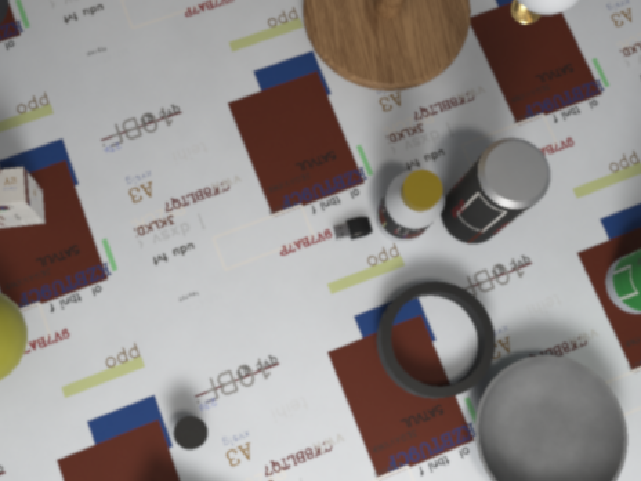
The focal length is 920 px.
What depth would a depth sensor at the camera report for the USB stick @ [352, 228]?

Roughly 76.9 cm

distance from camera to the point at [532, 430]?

Roughly 75.2 cm

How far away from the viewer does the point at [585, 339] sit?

Roughly 77.5 cm

